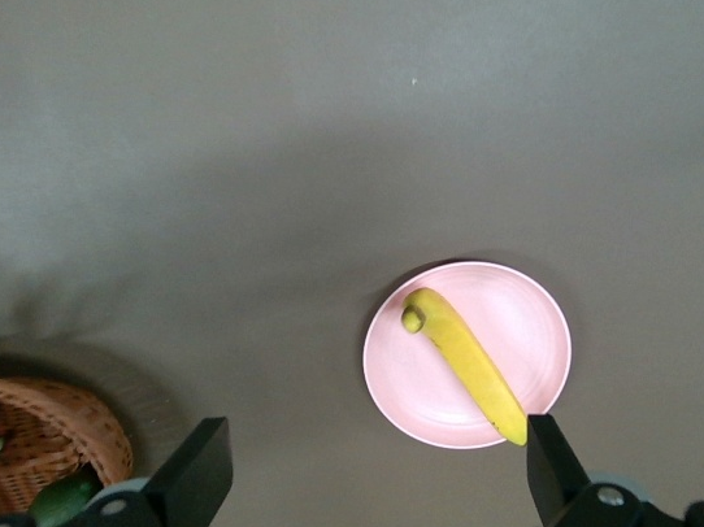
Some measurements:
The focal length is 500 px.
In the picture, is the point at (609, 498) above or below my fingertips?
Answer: Below.
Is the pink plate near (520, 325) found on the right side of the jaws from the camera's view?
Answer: Yes.
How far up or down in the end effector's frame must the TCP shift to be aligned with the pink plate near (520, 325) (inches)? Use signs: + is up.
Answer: -2.2
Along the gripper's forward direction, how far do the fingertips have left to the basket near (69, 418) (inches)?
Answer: 10.0
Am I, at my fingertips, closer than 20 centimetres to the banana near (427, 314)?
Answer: No.
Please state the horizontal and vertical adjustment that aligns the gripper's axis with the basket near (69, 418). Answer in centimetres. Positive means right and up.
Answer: -28.1, -12.1
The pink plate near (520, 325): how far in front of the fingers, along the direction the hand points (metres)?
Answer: 0.310
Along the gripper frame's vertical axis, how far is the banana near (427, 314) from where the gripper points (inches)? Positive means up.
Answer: -1.5
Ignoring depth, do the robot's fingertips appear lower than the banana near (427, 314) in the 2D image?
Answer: Yes.
